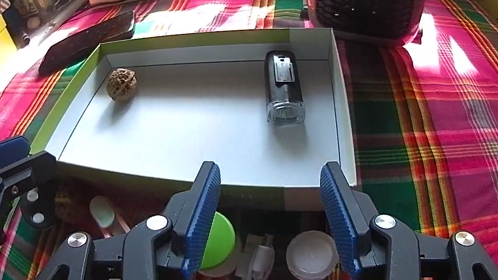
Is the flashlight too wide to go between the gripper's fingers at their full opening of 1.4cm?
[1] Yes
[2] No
[1]
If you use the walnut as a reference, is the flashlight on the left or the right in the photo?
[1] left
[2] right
[2]
